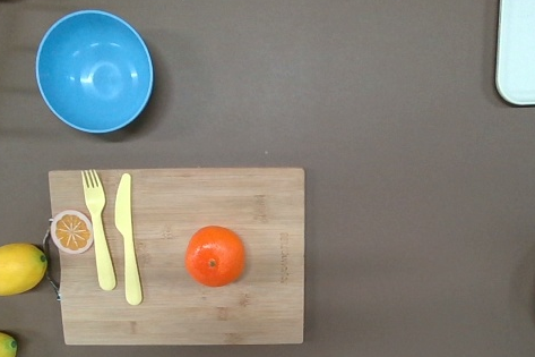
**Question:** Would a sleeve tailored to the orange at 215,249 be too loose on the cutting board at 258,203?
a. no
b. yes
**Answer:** a

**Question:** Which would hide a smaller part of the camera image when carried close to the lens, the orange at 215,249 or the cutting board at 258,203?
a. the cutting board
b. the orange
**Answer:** b

